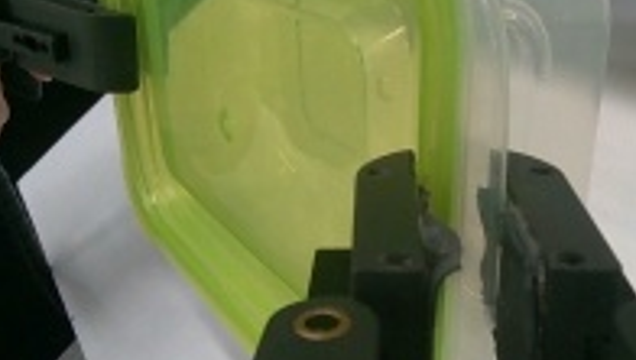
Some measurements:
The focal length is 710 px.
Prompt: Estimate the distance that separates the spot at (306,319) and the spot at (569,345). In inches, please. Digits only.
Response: 1.2

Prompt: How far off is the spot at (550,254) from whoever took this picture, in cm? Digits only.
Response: 7.7

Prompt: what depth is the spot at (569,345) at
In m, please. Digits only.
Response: 0.076

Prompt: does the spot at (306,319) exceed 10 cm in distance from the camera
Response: Nope

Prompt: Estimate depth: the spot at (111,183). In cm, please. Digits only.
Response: 44.5

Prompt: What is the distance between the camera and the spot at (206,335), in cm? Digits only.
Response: 30.1

